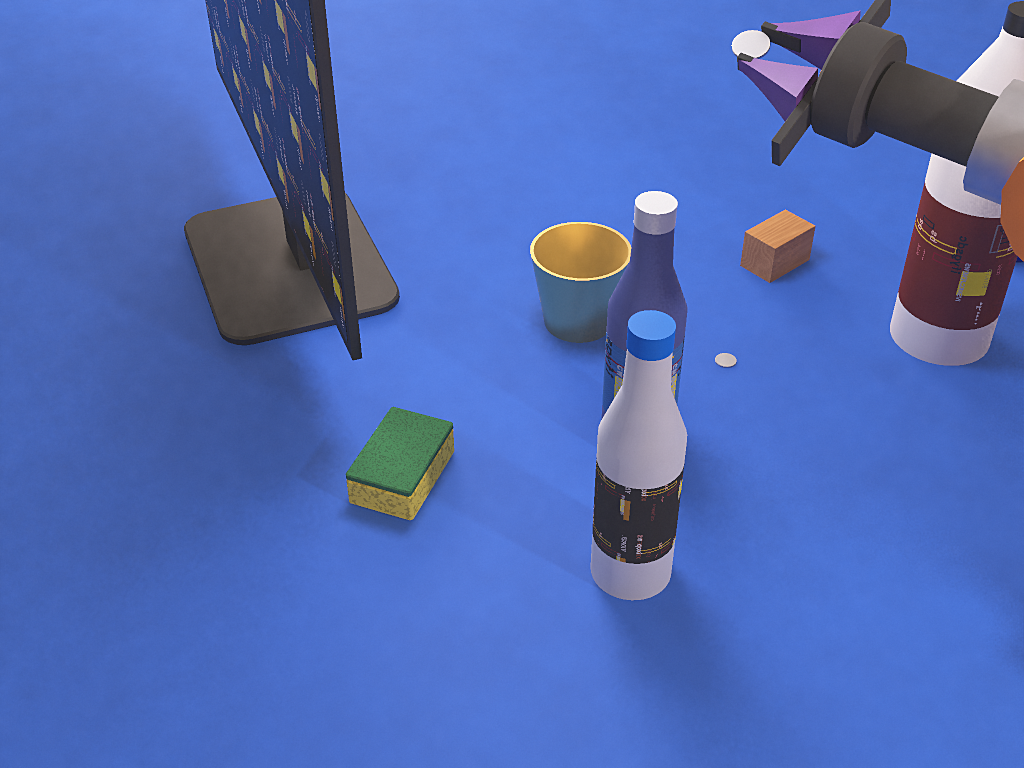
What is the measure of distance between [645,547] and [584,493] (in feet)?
0.416

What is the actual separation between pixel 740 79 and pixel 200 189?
0.647 meters

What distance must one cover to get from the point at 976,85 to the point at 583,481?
1.414ft

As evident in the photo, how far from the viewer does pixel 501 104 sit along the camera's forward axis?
1485 mm

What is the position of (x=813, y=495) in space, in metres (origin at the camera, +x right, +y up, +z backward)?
(0.238, -0.088, -1.008)

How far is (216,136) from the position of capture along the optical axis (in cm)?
143.2

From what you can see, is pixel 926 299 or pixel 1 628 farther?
pixel 926 299

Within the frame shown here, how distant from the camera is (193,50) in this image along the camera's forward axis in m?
1.591

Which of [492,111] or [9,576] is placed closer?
[9,576]

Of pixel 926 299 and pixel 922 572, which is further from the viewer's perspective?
pixel 926 299

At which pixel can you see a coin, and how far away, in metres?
(725, 360), 1.131 metres

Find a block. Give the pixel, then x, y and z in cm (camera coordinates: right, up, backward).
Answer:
(777,245), at (24.8, 13.0, -119.7)

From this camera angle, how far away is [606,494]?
2.866 feet

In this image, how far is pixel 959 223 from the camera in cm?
103.8

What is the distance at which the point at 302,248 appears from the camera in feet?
3.639

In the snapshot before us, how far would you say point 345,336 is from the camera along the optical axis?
39.58 inches

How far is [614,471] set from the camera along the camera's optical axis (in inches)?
33.60

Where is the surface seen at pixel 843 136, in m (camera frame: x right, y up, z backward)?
(0.195, 0.145, -0.751)

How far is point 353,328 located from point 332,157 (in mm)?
152
